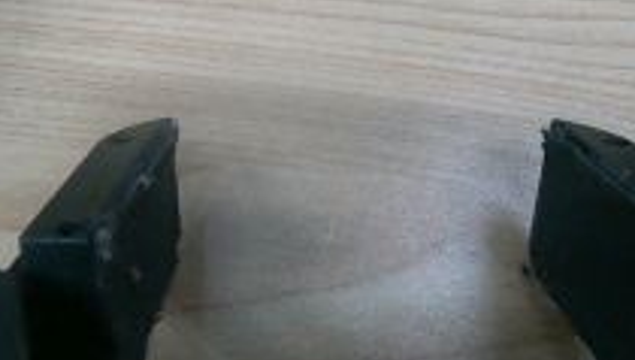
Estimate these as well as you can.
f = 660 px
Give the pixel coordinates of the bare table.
[349, 7]
